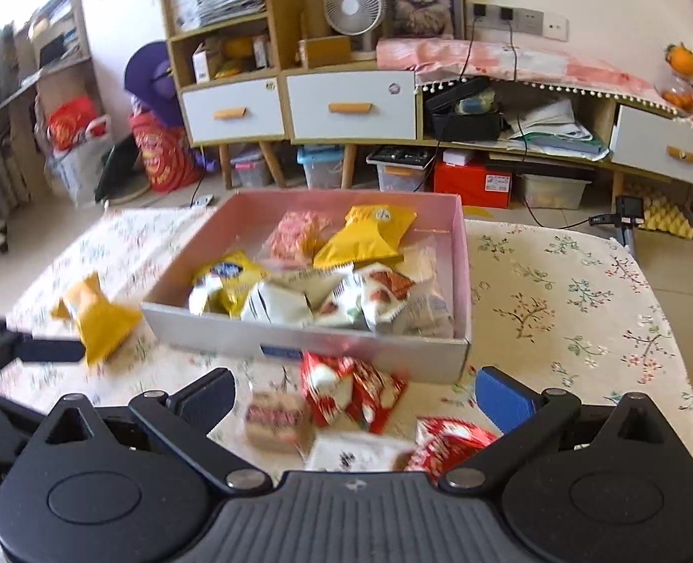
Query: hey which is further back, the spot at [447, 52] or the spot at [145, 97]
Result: The spot at [145, 97].
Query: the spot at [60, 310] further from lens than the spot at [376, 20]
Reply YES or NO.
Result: NO.
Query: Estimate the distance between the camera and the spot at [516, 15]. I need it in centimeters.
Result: 83.8 cm.
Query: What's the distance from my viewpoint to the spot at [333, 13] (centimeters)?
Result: 88.1 cm.
